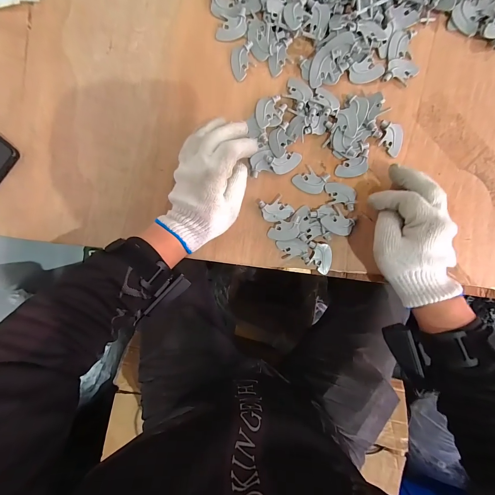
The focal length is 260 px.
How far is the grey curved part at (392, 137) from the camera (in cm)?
35.8
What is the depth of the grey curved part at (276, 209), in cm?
37.1
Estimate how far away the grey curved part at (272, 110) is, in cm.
36.6
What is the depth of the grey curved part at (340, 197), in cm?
36.4
